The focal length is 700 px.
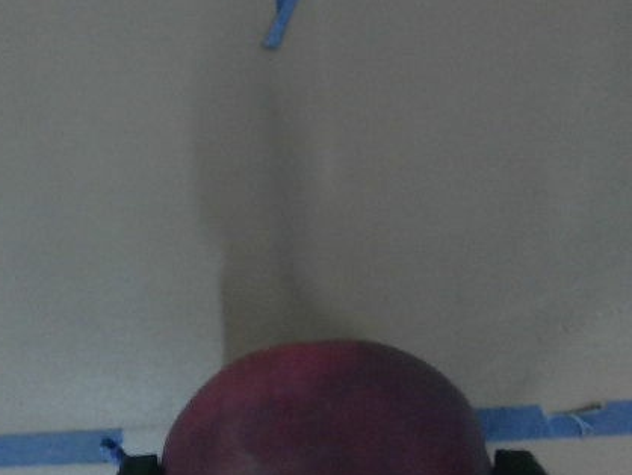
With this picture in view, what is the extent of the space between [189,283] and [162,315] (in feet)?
0.037

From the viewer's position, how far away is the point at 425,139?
16.8 centimetres

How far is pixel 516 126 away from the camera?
0.167 m

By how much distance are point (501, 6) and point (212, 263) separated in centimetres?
9.1

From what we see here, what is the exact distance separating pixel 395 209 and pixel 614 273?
0.055m

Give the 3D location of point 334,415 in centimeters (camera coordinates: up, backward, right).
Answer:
(-3.5, -13.9, 0.4)

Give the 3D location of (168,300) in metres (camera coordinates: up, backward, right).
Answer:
(-0.016, -0.179, -0.038)

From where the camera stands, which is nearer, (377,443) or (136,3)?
(377,443)

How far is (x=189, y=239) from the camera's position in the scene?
175 mm

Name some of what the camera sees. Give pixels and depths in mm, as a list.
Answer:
- apple (328, 471): 132 mm

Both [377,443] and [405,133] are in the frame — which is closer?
[377,443]

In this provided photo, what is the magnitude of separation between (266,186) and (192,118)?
2.4cm

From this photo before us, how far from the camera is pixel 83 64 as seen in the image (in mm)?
165

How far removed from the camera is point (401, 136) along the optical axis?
168mm

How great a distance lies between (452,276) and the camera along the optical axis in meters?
0.176

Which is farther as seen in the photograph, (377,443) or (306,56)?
(306,56)

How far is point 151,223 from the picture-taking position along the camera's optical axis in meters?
0.174

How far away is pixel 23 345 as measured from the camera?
18.2 centimetres
